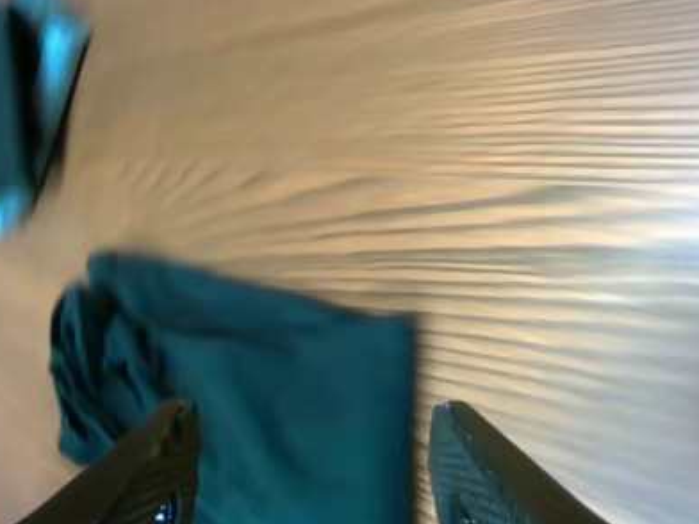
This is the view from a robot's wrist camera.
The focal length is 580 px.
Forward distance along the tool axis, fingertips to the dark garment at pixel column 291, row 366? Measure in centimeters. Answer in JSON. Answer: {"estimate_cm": 17.7}
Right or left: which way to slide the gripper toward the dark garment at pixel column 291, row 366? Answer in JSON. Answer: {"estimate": "left"}
